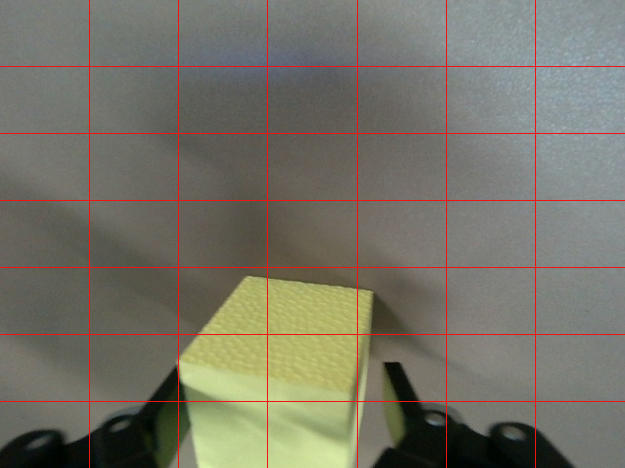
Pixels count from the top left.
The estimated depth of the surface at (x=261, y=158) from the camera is 15 centimeters.
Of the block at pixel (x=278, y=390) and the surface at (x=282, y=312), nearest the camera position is the block at pixel (x=278, y=390).
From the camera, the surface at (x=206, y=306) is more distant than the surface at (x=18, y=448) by 10 centimeters.
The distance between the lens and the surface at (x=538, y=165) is 13 centimeters.
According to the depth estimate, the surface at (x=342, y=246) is 16 centimeters from the camera.
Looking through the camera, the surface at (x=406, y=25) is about 12 centimeters away.
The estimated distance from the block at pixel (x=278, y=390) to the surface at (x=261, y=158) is 9 centimeters.
